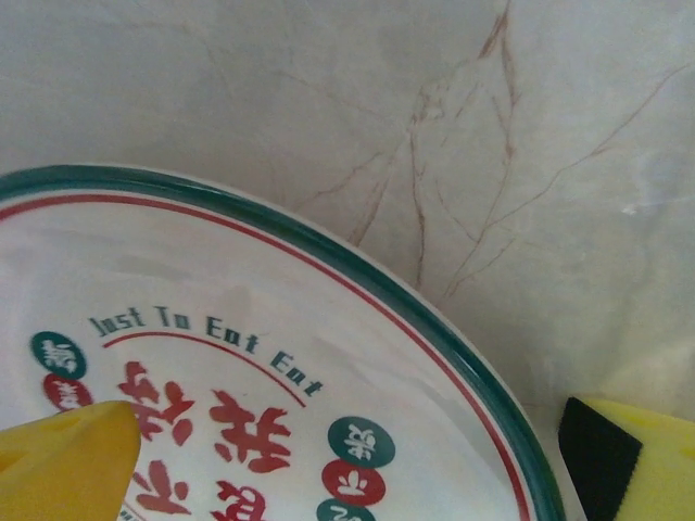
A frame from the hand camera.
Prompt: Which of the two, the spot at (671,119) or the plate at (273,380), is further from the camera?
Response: The more distant is the plate at (273,380).

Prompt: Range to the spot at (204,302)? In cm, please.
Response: Maybe 9.5 centimetres.

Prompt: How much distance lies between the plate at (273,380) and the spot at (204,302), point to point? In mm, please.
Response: The distance is about 24 millimetres.

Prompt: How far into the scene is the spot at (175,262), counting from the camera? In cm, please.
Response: Its depth is about 9.2 centimetres.

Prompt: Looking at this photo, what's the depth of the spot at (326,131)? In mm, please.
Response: The spot at (326,131) sits about 82 millimetres away.

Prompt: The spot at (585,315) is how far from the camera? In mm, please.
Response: Depth: 84 millimetres.

